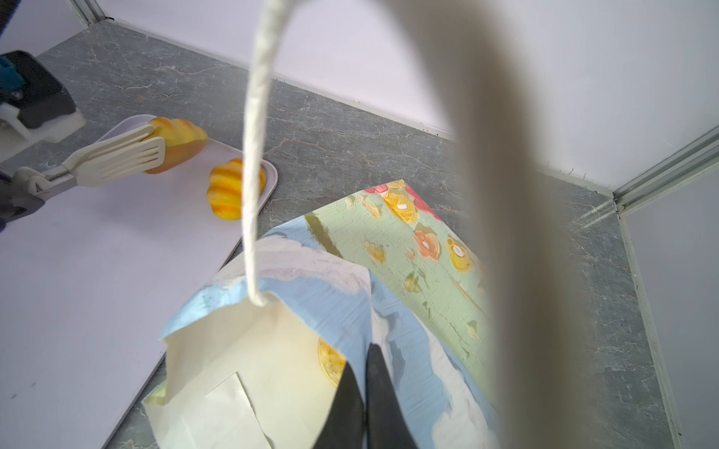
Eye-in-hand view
> Depth of the surface at (324, 83) from the viewer? (in cm) Round it. Digits only.
52
> Using depth, how far is the surface at (545, 23) from the point @ (179, 136)? (in cm) Round it. Digits only.
53
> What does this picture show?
A close view from a robot's wrist shows an open patterned bag on a dark grey surface, with another gripper reaching over a pale tray at the left.
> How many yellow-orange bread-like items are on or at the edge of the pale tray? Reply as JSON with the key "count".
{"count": 2}
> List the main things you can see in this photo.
A pale tray, two yellow-orange bread-like items, an open patterned bag with a white handle, robot grippers, a dark grey surface and white walls.
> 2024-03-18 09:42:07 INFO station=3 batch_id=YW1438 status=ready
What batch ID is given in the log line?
The batch ID is YW1438.
